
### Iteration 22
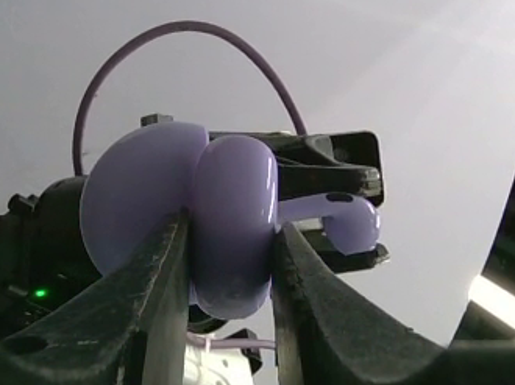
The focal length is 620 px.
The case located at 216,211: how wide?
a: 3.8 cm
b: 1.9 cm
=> b
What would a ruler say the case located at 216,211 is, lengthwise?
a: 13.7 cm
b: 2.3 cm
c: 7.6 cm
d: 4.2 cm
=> d

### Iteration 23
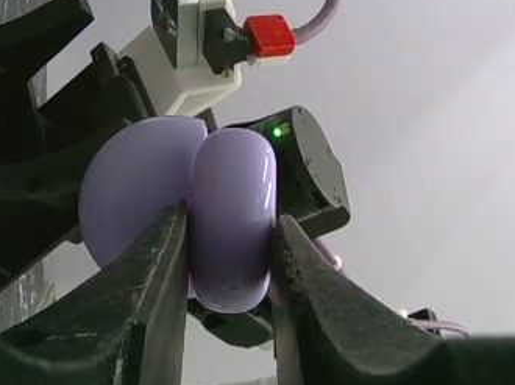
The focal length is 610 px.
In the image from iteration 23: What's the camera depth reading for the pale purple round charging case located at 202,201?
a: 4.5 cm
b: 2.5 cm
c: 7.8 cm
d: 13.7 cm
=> d
